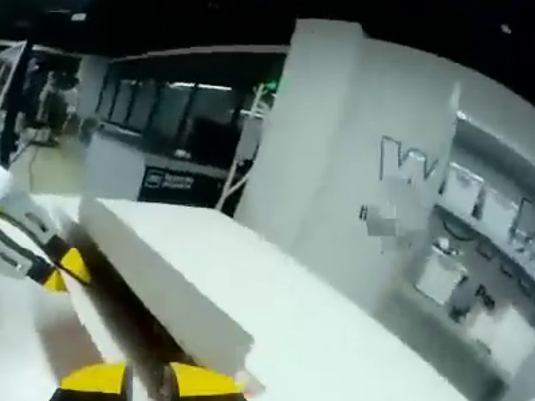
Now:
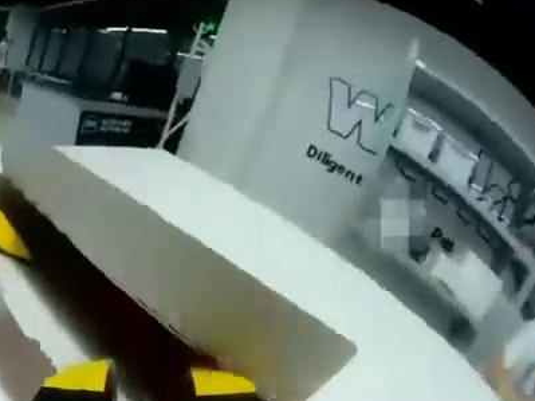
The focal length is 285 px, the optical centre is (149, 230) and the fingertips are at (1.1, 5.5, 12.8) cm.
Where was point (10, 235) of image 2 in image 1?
[78, 262]
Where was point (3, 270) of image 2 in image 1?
[69, 288]
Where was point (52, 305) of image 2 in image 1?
[111, 319]
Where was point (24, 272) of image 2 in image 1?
[89, 293]
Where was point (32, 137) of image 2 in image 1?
[100, 186]
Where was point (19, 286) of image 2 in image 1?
[84, 302]
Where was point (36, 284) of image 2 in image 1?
[99, 303]
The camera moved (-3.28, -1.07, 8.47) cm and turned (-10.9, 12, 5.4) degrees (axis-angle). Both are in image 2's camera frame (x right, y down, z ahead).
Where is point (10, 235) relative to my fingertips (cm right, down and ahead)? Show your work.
Same point in image 1: (78, 262)
Lens distortion: too large to triangulate
Depth ≈ 18.3 cm
Right of the camera ≈ -9.7 cm
Down from the camera ≈ 0.3 cm
Offset = (right, down, depth) - fingertips = (-9.7, 0.3, 18.3) - (1.1, 5.5, 12.8) = (-10.8, -5.2, 5.5) cm
Is that point where the fingertips would close? no
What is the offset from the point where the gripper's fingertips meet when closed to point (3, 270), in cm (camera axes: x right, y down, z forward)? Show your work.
Same point in image 1: (69, 288)
Lens distortion: large, but it has little effect on this depth
With the camera's turn undone = (69, 288) rotated by (10.9, -12, -5.4) degrees = (6, 246)
Parallax in y = 246 - 270 = -24 px
Pixels from centre = 246 - 230 = 16 px
Depth = (focal length * move down - pixels from centre * move ahead) / parallax = (285 * (-1.07) - 16 * 8.47) / (-24) = (-304.95 - 135.52) / (-24) = -440.47 / (-24) = 18.4 cm
Right of the camera ≈ -10.4 cm
Down from the camera ≈ 2.8 cm
Offset = (right, down, depth) - fingertips = (-10.4, 2.8, 18.4) - (1.1, 5.5, 12.8) = (-11.5, -2.7, 5.6) cm
Is that point where the fingertips would close? no
